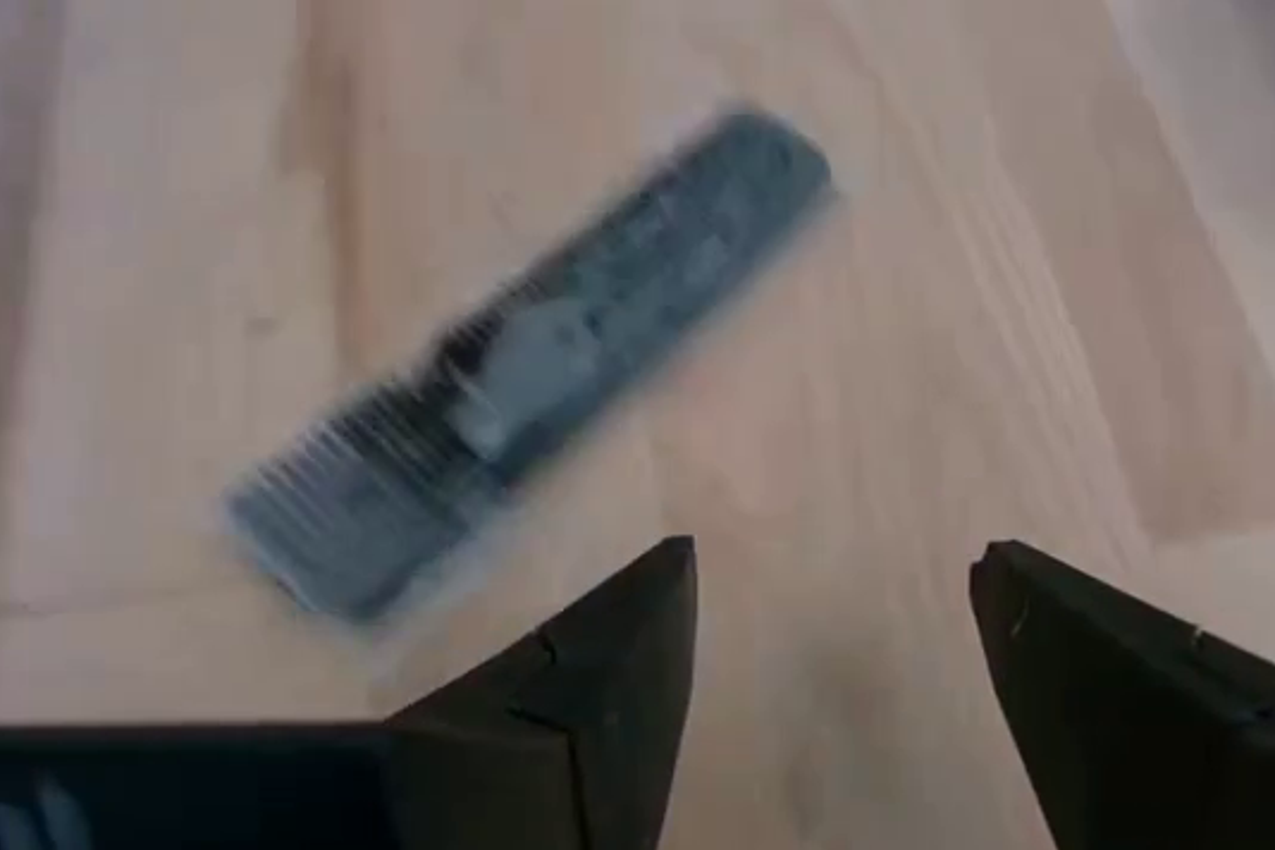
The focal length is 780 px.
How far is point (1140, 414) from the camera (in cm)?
16.5
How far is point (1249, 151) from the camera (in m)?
0.20
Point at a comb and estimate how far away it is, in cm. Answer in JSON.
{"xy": [354, 509], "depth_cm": 12.3}
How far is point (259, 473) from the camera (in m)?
0.12
